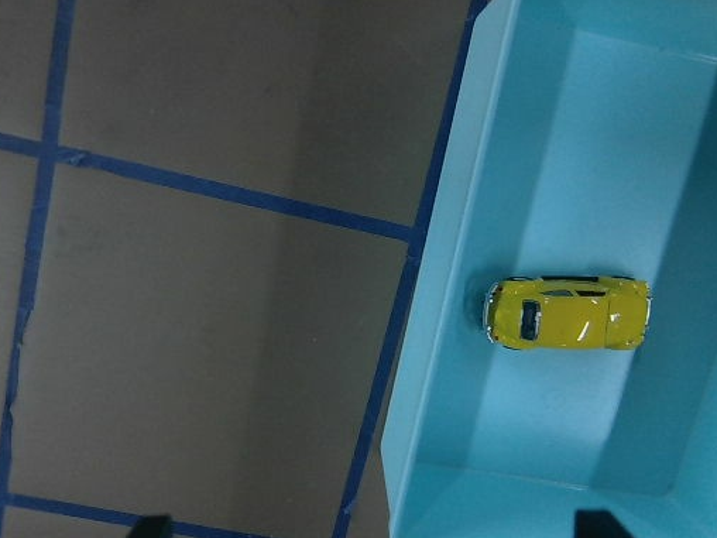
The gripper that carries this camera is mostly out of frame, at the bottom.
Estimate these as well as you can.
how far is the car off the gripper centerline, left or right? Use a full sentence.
The horizontal offset in the image from the tool tip to the car is 5.1 inches right.

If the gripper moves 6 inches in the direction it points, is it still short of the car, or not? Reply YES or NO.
YES

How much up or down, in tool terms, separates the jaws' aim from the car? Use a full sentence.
The TCP, moving up or down in the tool frame to center on the car, needs to go 0.6 inches up.

